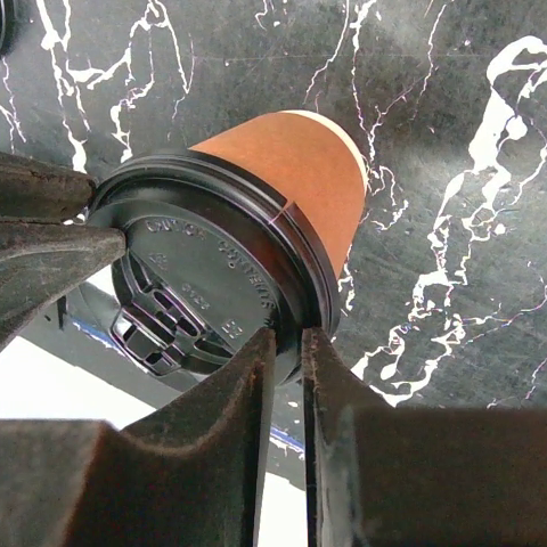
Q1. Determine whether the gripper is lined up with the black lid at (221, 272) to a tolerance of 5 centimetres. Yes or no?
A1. Yes.

